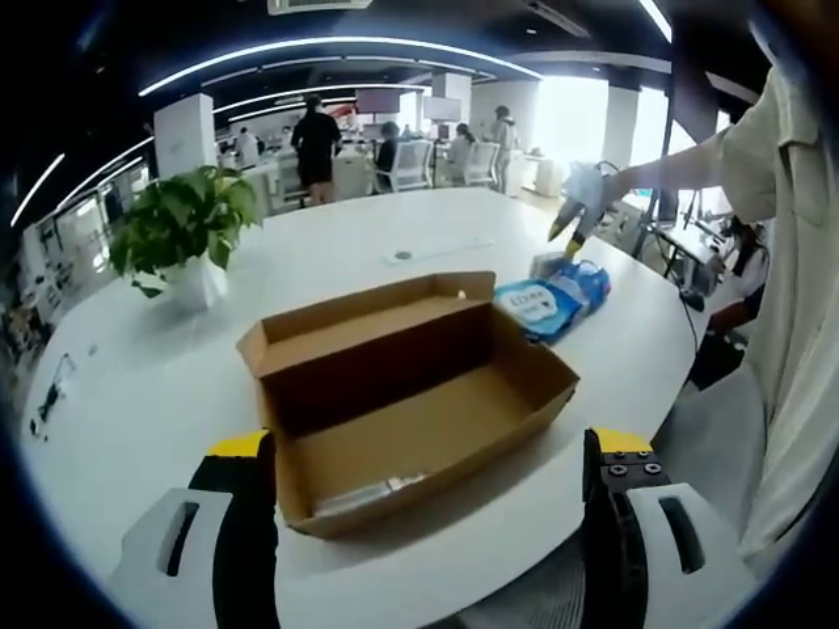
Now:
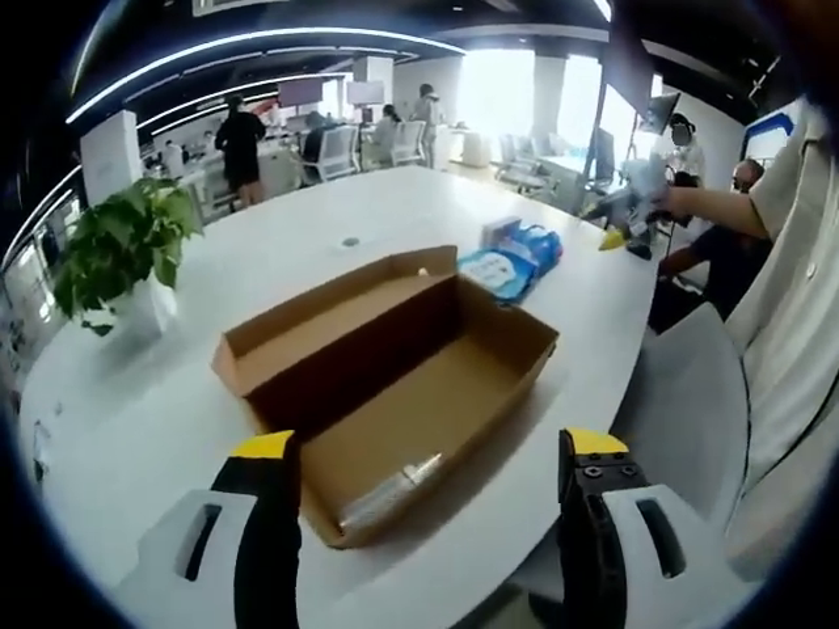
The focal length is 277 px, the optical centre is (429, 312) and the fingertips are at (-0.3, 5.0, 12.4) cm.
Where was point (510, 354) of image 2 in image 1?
[529, 391]
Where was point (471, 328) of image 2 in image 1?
[497, 357]
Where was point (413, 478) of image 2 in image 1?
[395, 490]
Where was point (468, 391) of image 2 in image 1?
[479, 418]
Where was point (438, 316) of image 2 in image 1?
[467, 340]
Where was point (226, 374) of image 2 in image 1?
[251, 355]
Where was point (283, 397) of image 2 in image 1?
[301, 388]
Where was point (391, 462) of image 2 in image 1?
[382, 469]
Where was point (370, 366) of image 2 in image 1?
[389, 375]
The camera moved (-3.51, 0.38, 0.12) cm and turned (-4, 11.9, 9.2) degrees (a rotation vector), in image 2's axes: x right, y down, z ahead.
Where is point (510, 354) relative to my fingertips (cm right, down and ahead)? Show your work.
Match in image 1: (529, 391)
Lens distortion: too large to triangulate
Estimated depth ≈ 34.1 cm
Right of the camera ≈ 10.3 cm
Down from the camera ≈ 5.4 cm
Offset = (right, down, depth) - fingertips = (10.3, 5.4, 34.1) - (-0.3, 5.0, 12.4) = (10.6, 0.4, 21.7) cm
Is that point where the fingertips would close? no
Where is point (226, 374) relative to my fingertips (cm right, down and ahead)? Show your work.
Match in image 1: (251, 355)
Lens distortion: too large to triangulate
Estimated depth ≈ 21.1 cm
Right of the camera ≈ -19.8 cm
Down from the camera ≈ 6.0 cm
Offset = (right, down, depth) - fingertips = (-19.8, 6.0, 21.1) - (-0.3, 5.0, 12.4) = (-19.5, 1.0, 8.7) cm
Is that point where the fingertips would close? no
